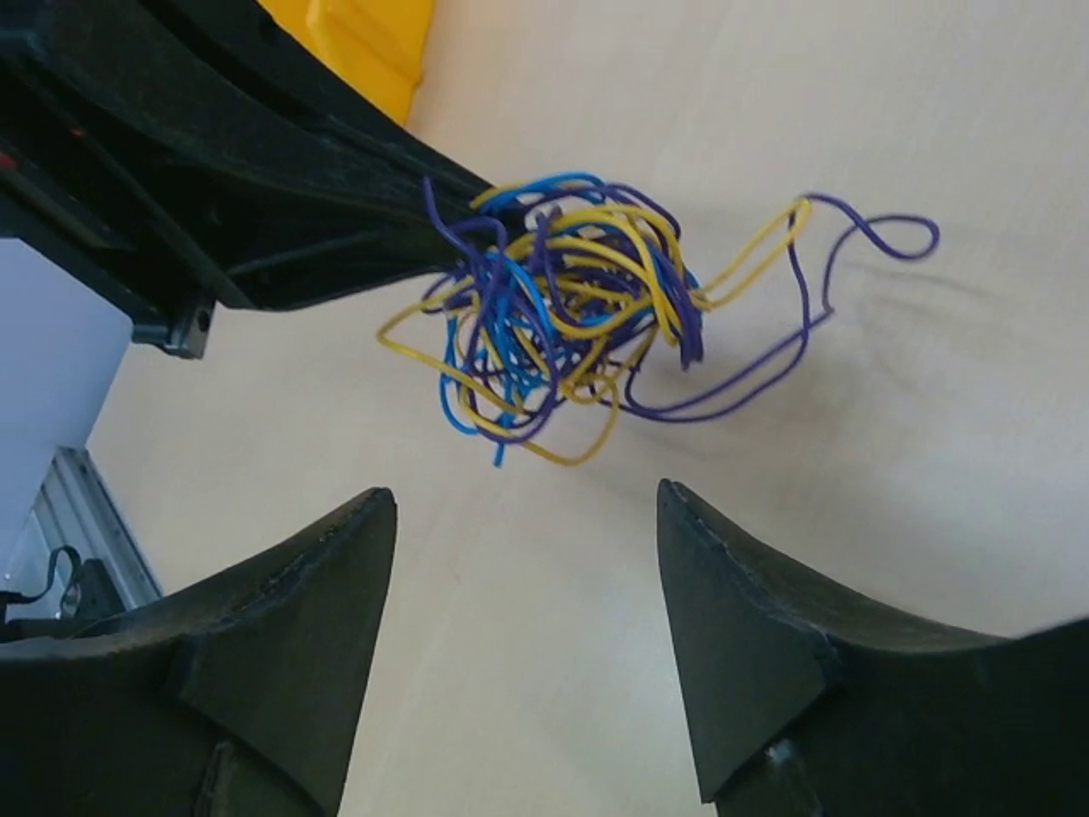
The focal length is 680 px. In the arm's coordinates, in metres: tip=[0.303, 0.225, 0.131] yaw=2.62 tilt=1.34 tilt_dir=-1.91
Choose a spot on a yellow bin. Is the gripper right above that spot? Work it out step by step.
Yellow bin: at (368, 41)
Spot straight below the gripper: (725, 566)
Error right in the picture ≈ -0.146 m
Error up in the picture ≈ 0.299 m
Picture right, in the arm's axes = (cos(yaw), sin(yaw)) = (cos(2.62), sin(2.62)) = (-0.867, 0.498)
Picture up, in the arm's axes = (-sin(yaw), cos(yaw)) = (-0.498, -0.867)
Move = error right × picture right + error up × picture up = -0.146 × (-0.867, 0.498) + 0.299 × (-0.498, -0.867) = (-0.022, -0.332) m
Goal = tip + move = (0.303, 0.225) + (-0.022, -0.332) = (0.281, -0.107) m
Distance to move = √((-0.022)² + (-0.332)²) = 0.333 m
Lined up (within 0.02 m)? 0.333 ≥ 0.02, so no
